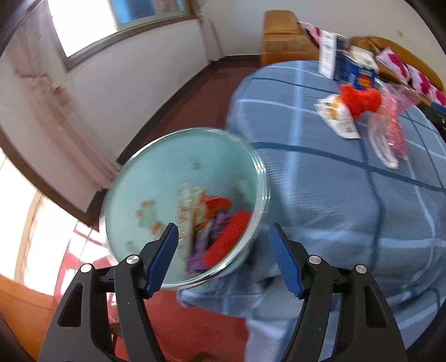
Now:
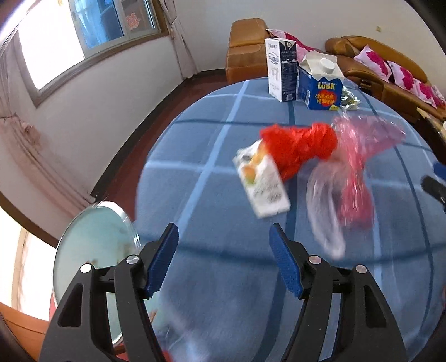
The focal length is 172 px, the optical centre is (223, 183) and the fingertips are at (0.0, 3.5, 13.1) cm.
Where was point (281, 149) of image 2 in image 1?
[351, 100]
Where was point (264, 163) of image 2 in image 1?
[340, 108]
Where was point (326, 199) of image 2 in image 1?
[380, 135]
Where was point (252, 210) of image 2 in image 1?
[338, 135]
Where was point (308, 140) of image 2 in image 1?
[367, 98]
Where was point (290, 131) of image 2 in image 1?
[356, 90]
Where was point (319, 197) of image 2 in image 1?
[376, 133]
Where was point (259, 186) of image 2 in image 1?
[339, 121]
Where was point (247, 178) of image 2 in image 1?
[330, 115]
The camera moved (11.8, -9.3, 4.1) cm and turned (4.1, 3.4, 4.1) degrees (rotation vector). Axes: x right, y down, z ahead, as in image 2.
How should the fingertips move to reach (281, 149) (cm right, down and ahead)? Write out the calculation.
Same point in image 1: (351, 100)
Lens distortion: too large to triangulate
Estimated depth ≈ 16.2 cm
Right of the camera ≈ 5.8 cm
Down from the camera ≈ -3.4 cm
From the fingertips = (right, down, depth) - fingertips = (5.8, -3.4, 16.2) - (0.0, 3.5, 13.1) = (5.8, -6.9, 3.1) cm
Is that point where the fingertips would close? no
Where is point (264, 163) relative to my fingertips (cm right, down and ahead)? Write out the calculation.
Same point in image 1: (340, 108)
Lens distortion: too large to triangulate
Estimated depth ≈ 18.0 cm
Right of the camera = (x - centre x) * depth / focal length = (264 - 223) * 18.0 / 172 = 4.3 cm
Down from the camera = (y - centre y) * depth / focal length = (163 - 183) * 18.0 / 172 = -2.1 cm
From the fingertips = (right, down, depth) - fingertips = (4.3, -2.1, 18.0) - (0.0, 3.5, 13.1) = (4.3, -5.6, 4.9) cm
Is that point where the fingertips would close? no
